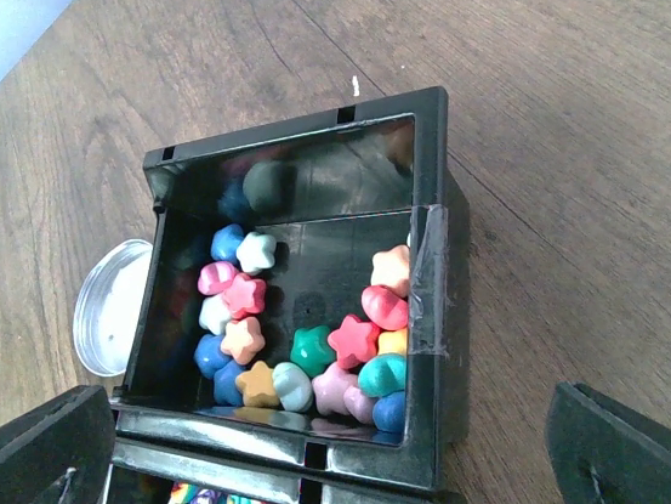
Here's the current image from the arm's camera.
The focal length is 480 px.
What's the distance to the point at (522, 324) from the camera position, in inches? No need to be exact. 8 inches
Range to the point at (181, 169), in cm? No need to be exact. 21 centimeters
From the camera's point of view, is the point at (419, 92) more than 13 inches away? nope
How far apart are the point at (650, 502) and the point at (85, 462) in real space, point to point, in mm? 91 millimeters
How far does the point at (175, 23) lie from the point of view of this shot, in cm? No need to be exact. 39 centimeters
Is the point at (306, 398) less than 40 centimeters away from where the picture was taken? yep
